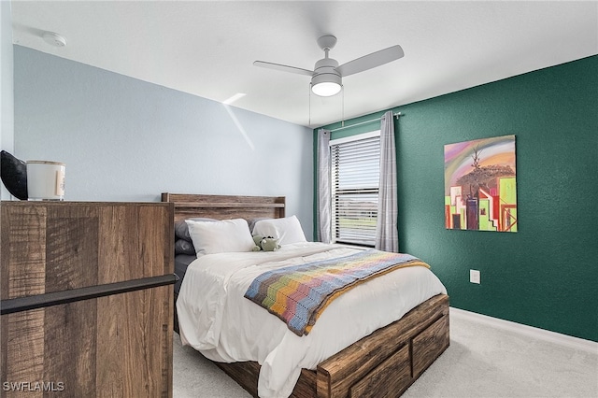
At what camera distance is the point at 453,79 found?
3.15m

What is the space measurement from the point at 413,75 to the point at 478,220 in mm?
1699

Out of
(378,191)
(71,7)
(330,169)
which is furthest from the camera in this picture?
(330,169)

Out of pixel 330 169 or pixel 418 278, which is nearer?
pixel 418 278

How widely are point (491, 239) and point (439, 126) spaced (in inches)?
55.4

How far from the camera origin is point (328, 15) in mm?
2094

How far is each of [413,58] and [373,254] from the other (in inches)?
71.0

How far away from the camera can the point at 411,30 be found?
2.27m

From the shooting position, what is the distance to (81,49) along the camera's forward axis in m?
2.58

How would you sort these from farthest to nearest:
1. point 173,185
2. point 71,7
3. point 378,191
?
1. point 378,191
2. point 173,185
3. point 71,7

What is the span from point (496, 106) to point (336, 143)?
2.17 meters

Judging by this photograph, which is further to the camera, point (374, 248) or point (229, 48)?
point (374, 248)

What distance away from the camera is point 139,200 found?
319 cm

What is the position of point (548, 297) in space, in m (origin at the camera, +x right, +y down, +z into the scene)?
(2.35, 0.93, 2.85)

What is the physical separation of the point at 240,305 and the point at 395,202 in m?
2.59

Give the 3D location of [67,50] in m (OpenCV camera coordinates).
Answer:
(-1.99, -1.27, 2.60)

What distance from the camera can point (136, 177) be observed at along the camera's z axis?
319 cm

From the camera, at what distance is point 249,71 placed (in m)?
2.96

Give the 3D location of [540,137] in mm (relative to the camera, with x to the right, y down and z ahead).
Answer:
(2332, -591, 2920)

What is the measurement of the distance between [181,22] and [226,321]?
7.03 ft

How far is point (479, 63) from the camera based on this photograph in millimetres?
2805

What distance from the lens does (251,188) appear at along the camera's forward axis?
13.9ft

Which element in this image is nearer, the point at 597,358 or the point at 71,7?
the point at 71,7
